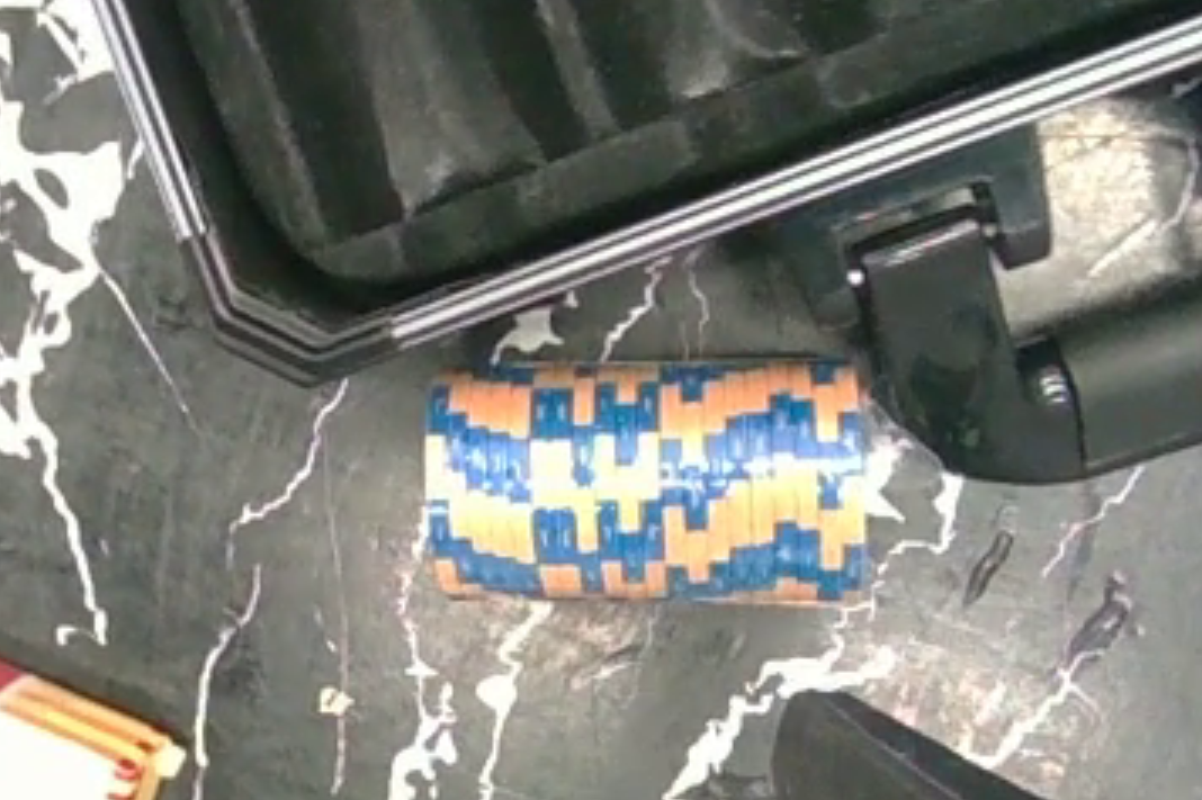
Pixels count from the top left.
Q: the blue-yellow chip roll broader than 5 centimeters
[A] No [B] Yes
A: A
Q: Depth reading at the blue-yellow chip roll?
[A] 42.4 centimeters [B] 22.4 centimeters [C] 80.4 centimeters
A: B
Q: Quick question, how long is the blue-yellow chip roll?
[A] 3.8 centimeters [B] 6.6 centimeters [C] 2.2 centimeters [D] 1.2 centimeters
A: B
